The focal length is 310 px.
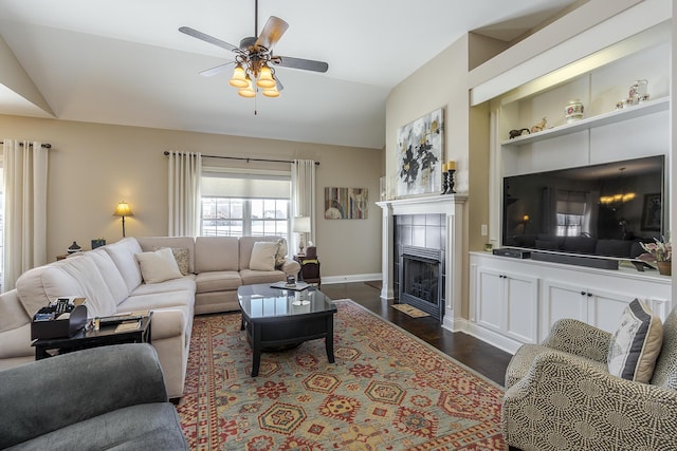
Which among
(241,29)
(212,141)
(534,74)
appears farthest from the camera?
(212,141)

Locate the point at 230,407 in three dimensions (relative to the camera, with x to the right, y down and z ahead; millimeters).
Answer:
(-720, 1208, 2074)

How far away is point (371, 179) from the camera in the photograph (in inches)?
256

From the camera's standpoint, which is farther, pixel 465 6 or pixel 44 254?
pixel 44 254

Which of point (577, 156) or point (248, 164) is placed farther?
point (248, 164)

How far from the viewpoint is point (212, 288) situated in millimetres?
4027

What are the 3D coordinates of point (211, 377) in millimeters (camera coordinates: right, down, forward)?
(-1003, 1198, 2457)

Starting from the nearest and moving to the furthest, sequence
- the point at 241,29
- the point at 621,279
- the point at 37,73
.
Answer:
the point at 621,279
the point at 241,29
the point at 37,73

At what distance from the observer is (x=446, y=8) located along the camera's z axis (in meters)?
3.04

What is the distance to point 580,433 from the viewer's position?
1.28 metres

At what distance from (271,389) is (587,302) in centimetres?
247

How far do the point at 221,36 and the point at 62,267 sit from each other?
9.19ft

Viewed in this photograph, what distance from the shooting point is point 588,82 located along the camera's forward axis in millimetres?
2775

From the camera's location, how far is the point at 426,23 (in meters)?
3.28

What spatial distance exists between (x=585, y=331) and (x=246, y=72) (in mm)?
3152

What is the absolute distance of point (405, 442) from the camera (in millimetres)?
1734

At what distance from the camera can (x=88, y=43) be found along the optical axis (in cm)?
375

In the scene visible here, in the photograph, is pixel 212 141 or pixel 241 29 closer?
pixel 241 29

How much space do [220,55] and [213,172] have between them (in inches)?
78.7

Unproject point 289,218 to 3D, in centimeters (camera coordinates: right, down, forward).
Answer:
(-95, -14, 603)

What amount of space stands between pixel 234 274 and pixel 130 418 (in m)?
3.19

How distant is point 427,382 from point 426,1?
3.38 metres

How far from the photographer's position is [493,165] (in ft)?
11.4
